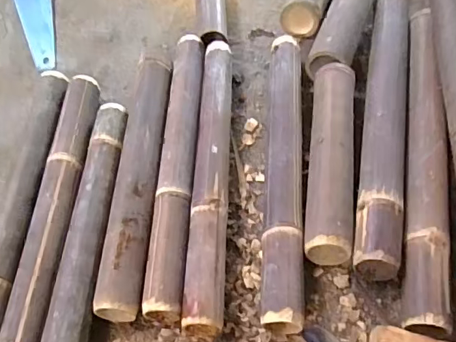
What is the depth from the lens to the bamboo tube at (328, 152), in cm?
71.8
